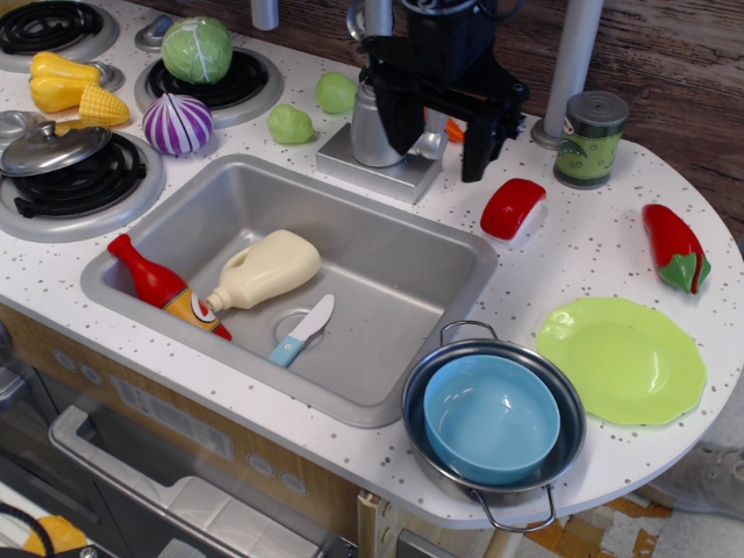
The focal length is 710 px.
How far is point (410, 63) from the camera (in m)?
0.381
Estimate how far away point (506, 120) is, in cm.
37.9
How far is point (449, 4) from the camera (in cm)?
33.7
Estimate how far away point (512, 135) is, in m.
0.381
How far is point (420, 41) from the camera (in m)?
0.364
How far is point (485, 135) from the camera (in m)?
0.380
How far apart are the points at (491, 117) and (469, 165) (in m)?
0.038
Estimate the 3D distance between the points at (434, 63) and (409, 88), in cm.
3.6
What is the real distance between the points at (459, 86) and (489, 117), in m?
0.023
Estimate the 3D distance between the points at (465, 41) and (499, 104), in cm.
3.8
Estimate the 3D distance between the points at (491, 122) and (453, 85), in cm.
2.8
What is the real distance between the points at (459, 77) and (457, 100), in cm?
2.0
